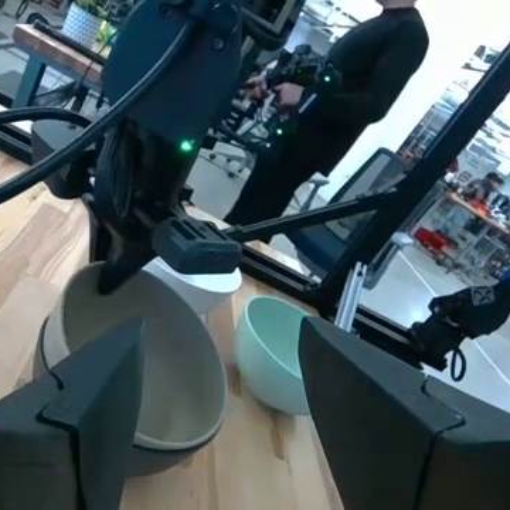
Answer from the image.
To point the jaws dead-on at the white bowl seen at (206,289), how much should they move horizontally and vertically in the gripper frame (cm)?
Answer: right 0.7, then down 14.5
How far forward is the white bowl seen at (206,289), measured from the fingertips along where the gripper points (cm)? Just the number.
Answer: 35.9
